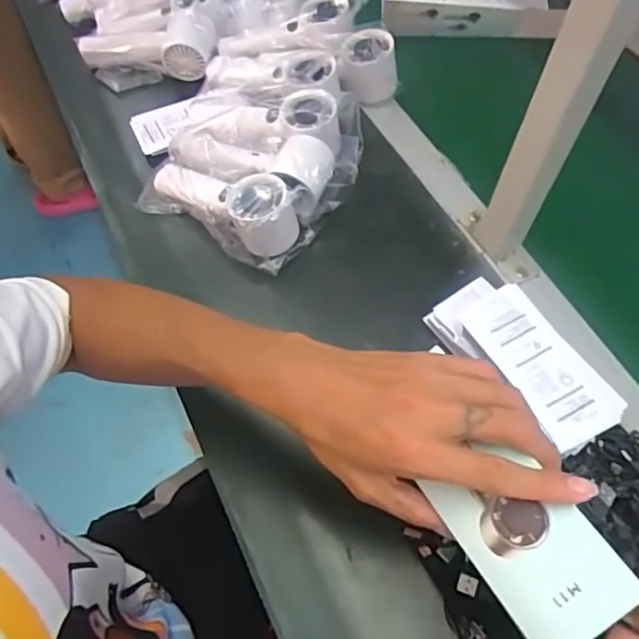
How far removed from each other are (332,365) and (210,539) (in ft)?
1.418

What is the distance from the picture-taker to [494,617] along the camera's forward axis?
393mm

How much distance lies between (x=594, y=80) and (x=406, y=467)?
0.291m

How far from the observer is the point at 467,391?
0.307 metres

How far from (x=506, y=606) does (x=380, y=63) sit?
1.738 feet

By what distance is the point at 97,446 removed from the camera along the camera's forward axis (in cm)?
129.0

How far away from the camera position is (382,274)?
57.3 centimetres

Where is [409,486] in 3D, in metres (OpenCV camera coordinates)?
(0.048, 0.089, 0.318)

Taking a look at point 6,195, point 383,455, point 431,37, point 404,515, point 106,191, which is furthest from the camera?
point 6,195

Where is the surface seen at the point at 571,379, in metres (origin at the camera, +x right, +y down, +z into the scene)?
(0.185, 0.044, 0.433)

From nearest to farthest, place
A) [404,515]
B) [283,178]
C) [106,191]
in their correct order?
[404,515], [283,178], [106,191]

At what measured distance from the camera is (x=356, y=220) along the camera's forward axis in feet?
1.903

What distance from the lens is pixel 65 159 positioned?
134.4 cm

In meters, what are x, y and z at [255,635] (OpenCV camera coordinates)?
(-0.070, 0.346, 0.659)

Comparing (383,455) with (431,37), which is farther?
(431,37)

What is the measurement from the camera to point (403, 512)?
32.5 centimetres

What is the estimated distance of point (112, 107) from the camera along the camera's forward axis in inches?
27.48

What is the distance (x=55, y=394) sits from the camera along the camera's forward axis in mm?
1309

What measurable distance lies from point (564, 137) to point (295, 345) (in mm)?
265

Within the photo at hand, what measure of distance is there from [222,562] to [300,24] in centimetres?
62.3

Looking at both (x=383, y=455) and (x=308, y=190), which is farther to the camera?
(x=308, y=190)

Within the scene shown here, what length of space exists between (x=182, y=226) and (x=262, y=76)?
18.4 cm

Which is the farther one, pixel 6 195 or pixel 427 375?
pixel 6 195
